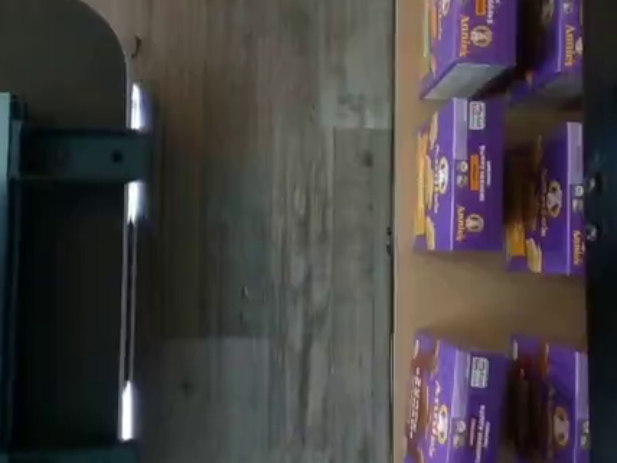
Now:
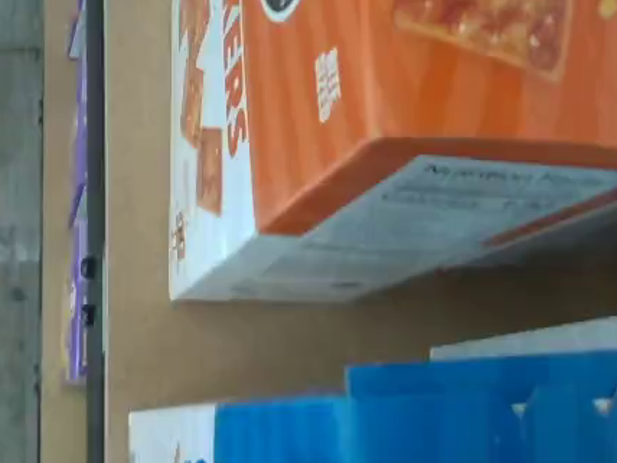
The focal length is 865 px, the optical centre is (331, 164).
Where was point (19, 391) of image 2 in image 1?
[369, 249]
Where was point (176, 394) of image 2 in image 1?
out of view
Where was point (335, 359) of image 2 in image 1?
out of view
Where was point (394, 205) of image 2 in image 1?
out of view
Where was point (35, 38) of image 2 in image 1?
out of view
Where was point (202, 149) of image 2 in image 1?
out of view
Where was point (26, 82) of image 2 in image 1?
out of view
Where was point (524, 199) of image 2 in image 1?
out of view
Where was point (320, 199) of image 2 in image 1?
out of view
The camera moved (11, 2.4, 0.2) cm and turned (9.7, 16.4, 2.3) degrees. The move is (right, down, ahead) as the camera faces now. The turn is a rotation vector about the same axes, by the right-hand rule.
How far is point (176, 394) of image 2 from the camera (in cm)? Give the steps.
Match in image 1: out of view, so can't triangulate
Depth ≈ 32.6 cm
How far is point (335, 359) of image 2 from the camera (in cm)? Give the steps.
Match in image 1: out of view, so can't triangulate
Depth ≈ 34.9 cm
